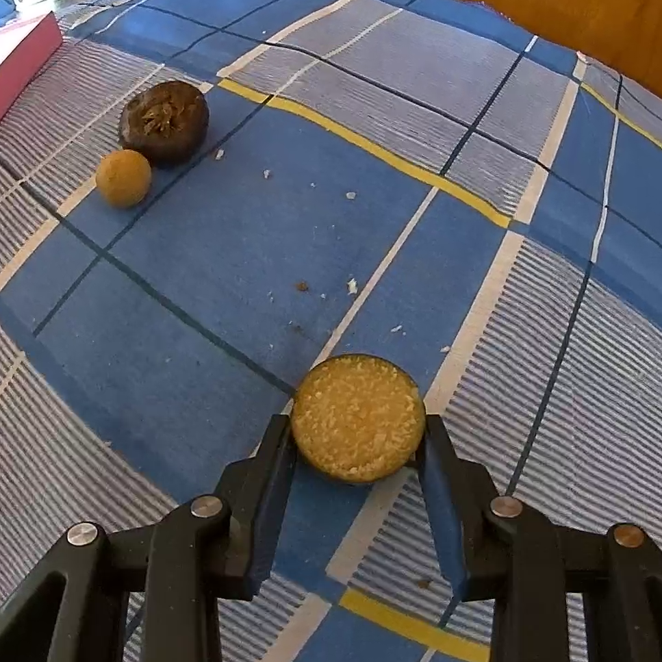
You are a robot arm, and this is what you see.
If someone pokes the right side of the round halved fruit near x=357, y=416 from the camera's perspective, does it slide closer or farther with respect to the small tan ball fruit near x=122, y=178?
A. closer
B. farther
A
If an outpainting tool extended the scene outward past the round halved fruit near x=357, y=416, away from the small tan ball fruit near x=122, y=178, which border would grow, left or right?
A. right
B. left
A
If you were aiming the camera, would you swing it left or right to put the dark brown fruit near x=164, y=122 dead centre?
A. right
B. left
B
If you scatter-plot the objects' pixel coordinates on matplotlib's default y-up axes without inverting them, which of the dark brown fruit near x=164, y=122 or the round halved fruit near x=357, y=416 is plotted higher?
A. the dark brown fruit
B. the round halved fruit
B
